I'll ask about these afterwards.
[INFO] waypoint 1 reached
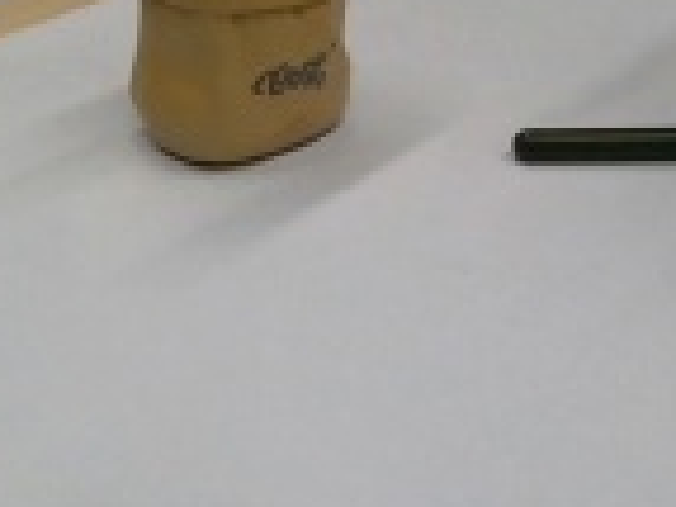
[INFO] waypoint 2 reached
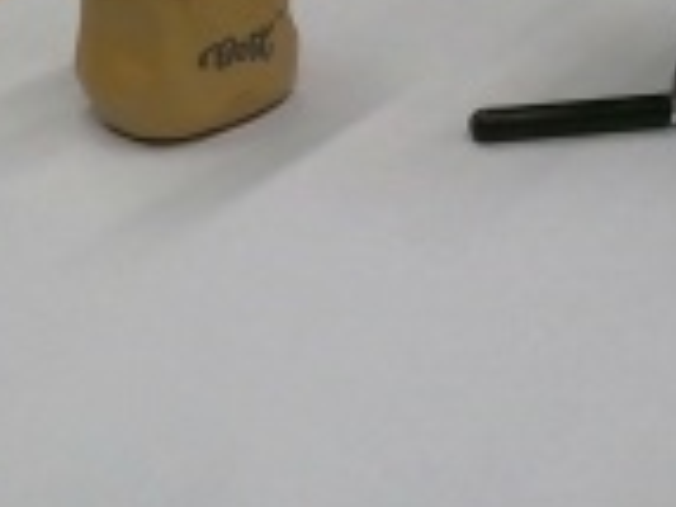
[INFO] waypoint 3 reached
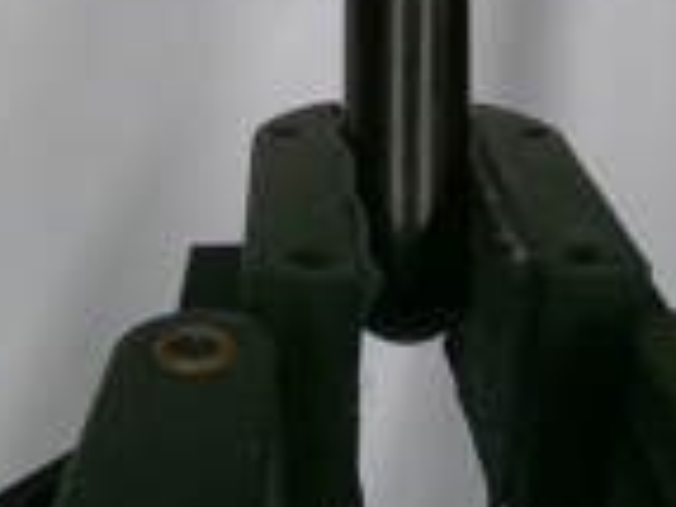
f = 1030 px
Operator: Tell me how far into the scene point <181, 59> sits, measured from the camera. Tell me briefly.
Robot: Somewhere near 6 inches.
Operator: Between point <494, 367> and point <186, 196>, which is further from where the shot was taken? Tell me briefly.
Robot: My answer is point <186, 196>.
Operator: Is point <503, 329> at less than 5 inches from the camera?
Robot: Yes
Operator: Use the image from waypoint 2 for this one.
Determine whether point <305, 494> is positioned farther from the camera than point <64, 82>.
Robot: No
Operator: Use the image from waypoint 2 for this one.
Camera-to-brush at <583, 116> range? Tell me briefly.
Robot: Its depth is about 15 inches.
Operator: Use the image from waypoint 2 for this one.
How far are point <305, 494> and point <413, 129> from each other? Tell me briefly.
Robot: Just about 7 inches.
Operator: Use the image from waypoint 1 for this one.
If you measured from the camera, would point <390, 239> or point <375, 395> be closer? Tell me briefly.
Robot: Pretty sure it's point <375, 395>.
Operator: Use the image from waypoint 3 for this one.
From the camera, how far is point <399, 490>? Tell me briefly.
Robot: It's 6 inches away.
